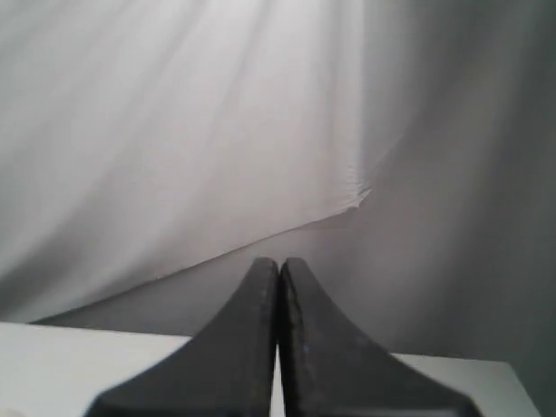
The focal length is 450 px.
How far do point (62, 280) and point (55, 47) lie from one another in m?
0.509

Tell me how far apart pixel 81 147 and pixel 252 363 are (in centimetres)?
97.1

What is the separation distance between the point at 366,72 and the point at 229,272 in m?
0.522

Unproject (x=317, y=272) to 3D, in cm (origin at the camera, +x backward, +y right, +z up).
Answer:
(-99.7, 8.8, -14.1)

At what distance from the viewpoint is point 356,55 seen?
0.832 metres

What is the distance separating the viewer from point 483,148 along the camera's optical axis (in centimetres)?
87.0

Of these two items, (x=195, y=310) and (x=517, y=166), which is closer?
(x=517, y=166)

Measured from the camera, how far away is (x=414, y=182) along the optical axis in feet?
2.980

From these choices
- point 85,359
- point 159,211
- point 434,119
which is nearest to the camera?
point 85,359

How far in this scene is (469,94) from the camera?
0.840 meters

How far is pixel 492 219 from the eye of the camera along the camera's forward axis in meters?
0.917

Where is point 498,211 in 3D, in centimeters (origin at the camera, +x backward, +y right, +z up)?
(-91.0, 44.2, -0.6)

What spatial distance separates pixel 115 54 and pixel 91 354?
0.563 meters

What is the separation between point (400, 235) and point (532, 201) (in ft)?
0.853

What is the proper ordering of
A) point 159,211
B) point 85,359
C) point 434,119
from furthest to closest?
1. point 159,211
2. point 434,119
3. point 85,359

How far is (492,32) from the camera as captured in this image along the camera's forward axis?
809 millimetres

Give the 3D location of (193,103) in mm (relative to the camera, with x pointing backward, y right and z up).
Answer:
(-902, -172, 214)

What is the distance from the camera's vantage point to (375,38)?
82.2 cm

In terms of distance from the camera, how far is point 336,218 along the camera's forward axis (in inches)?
37.48

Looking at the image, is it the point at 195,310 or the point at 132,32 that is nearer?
the point at 132,32

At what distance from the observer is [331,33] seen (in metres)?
0.825

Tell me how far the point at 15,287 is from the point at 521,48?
114.3 centimetres

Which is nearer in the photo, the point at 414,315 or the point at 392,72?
the point at 392,72
